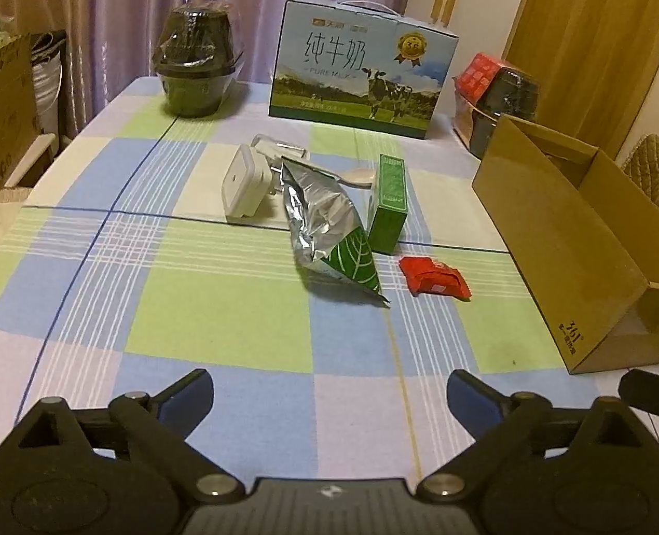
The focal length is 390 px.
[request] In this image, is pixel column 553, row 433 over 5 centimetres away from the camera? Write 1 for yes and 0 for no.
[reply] 1
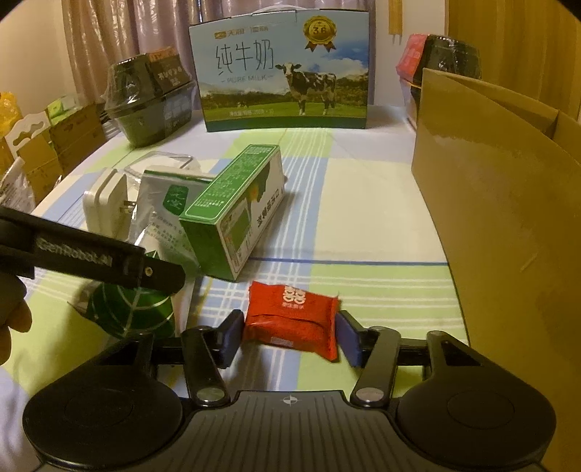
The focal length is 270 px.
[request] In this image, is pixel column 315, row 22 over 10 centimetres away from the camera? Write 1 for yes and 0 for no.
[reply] 1
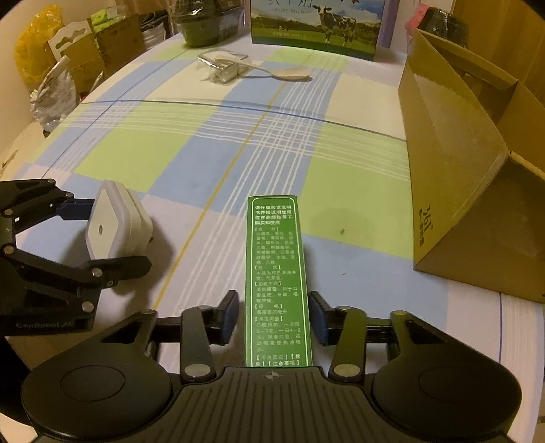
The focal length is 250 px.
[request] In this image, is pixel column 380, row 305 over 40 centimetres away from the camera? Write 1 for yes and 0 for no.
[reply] 0
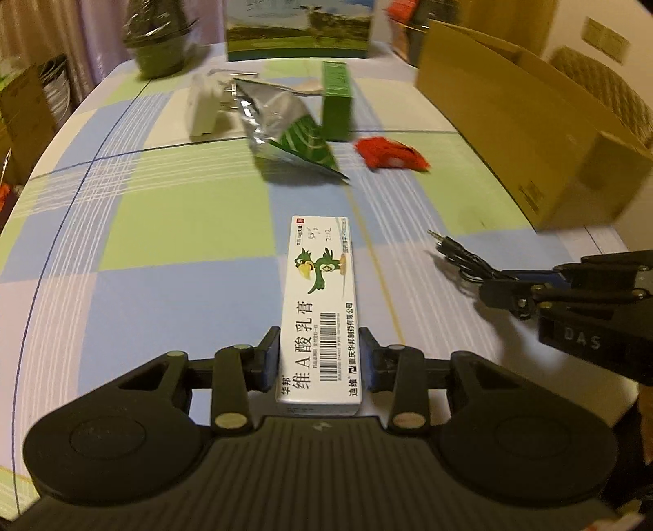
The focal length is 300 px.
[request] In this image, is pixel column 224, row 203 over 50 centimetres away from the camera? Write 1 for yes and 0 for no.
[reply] 0
